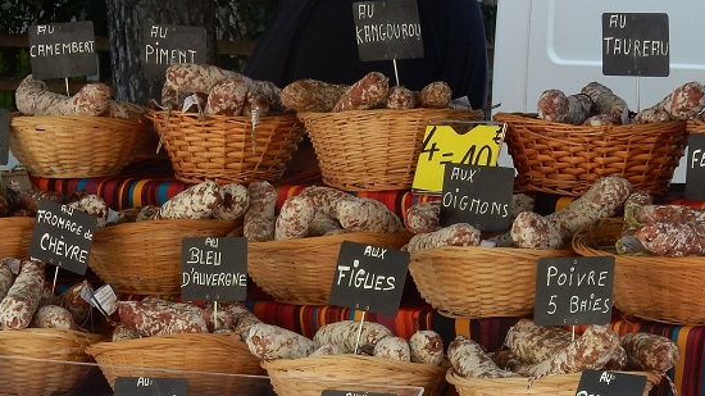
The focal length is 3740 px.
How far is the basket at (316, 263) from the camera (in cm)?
466.2
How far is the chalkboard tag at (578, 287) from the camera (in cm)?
379.4
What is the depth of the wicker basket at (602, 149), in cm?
456.6
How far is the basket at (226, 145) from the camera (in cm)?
462.9
